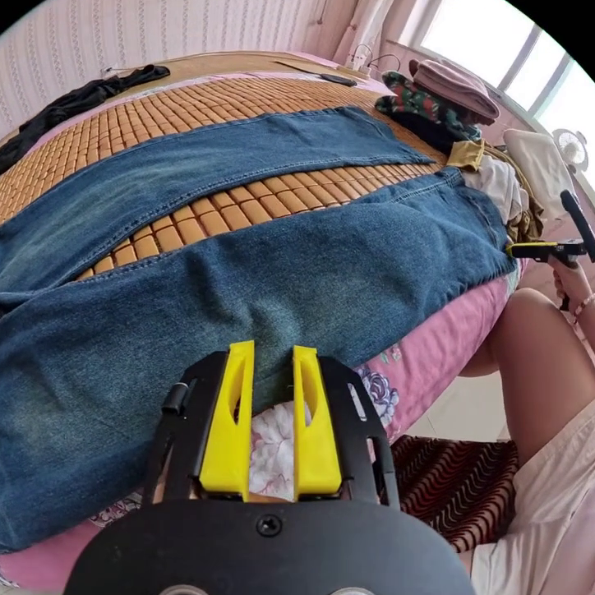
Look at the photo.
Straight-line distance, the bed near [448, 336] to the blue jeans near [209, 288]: 234 mm.
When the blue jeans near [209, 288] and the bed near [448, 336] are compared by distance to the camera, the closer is the blue jeans.
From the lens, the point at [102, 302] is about 127 mm away.
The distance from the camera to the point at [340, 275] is 191 mm.
